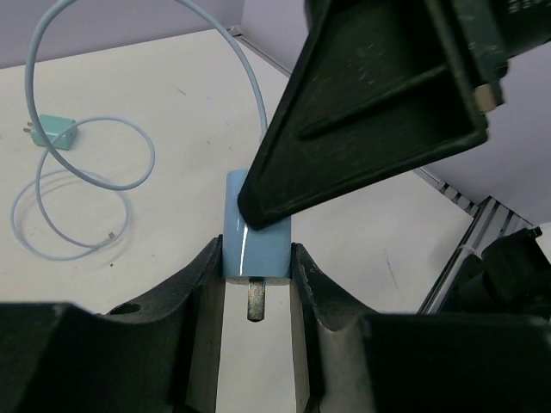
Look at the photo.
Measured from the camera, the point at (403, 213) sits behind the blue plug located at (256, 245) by 44 centimeters.
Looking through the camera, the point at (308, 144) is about 11 centimeters away.
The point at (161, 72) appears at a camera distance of 63 centimeters.
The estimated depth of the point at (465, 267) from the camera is 51 centimeters.
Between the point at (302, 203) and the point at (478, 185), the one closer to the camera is the point at (302, 203).
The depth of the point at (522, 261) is 37 centimeters.
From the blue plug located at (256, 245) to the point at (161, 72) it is 60 centimeters.
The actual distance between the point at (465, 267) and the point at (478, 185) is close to 23 centimeters.
